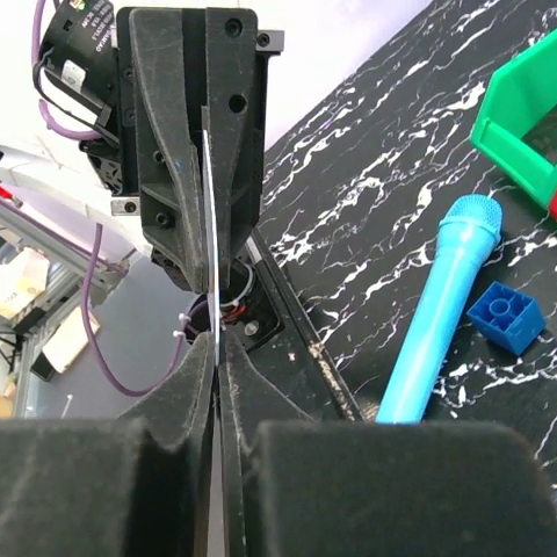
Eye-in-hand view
**Question:** I want to add a text label beside the blue brick located at 506,313 on its side away from the gripper. Should it go to the right or left of the blue brick located at 506,313?
**Answer:** right

**Question:** Which of the blue brick located at 506,313 or the cyan toy microphone survives longer if the picture is cropped upward from its bottom?
**Answer:** the cyan toy microphone

**Question:** If this photo were rotated 180 degrees, which would then sit nearer the top edge, the cyan toy microphone or the blue brick located at 506,313?
**Answer:** the blue brick

**Question:** Which half of the photo would you search to find the blue brick located at 506,313, right or left?
**Answer:** right

